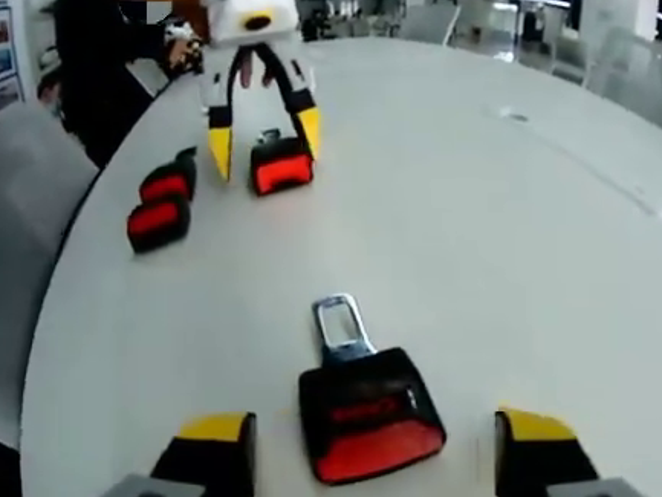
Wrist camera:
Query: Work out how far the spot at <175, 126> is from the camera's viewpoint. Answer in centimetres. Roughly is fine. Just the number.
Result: 51
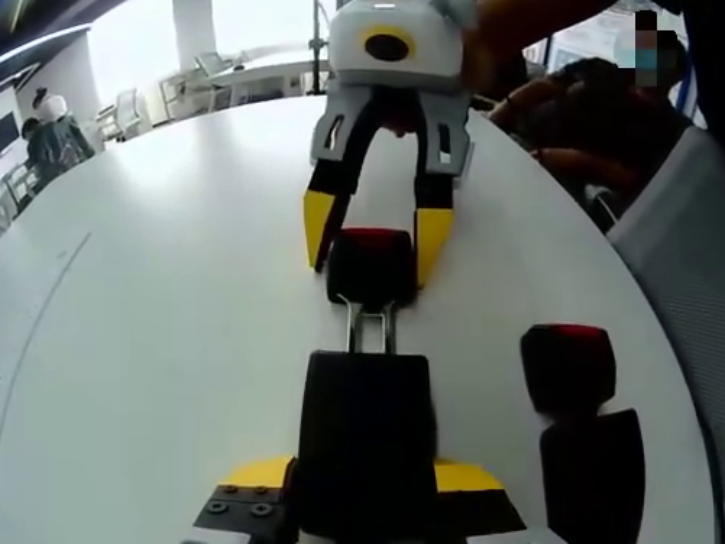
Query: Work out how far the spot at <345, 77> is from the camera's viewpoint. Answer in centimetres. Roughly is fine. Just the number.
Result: 17
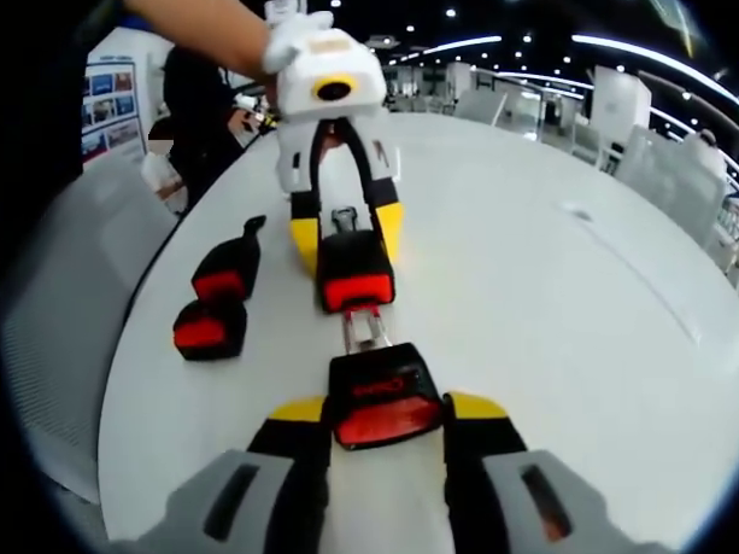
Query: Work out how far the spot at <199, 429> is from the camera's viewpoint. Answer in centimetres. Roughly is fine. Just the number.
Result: 11
